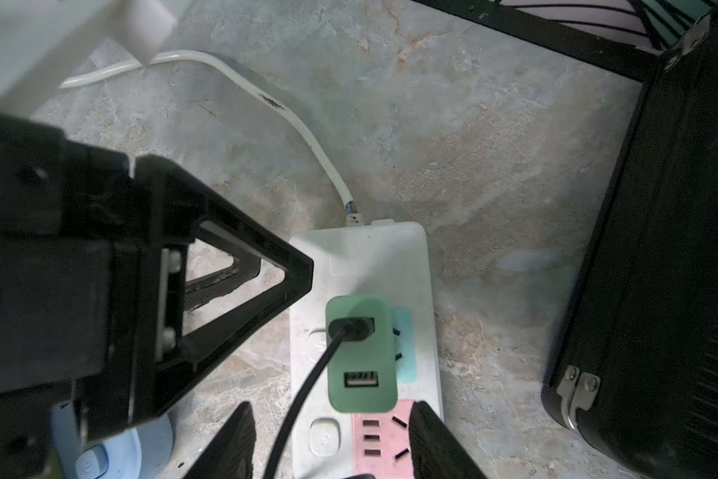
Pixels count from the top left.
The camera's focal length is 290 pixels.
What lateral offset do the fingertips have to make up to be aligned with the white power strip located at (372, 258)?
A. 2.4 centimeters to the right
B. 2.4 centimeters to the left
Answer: A
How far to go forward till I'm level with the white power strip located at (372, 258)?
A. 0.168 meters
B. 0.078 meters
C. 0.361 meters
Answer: B
